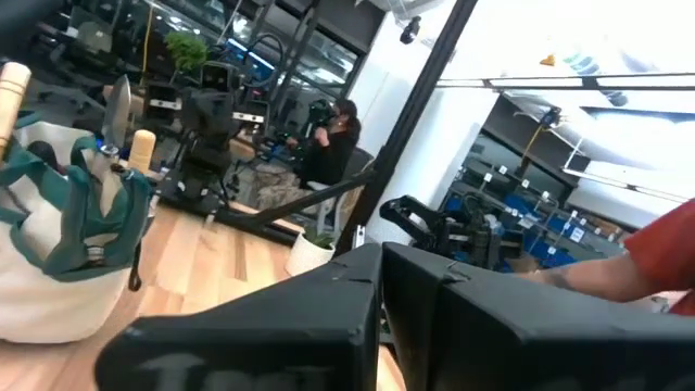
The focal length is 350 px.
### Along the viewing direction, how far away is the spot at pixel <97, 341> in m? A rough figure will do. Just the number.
0.3

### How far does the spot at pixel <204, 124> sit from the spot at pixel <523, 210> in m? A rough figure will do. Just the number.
5.0

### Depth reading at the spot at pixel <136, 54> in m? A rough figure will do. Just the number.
3.9

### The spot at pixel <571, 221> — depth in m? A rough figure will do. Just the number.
4.6

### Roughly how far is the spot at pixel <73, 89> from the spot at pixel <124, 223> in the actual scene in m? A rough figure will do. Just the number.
4.6

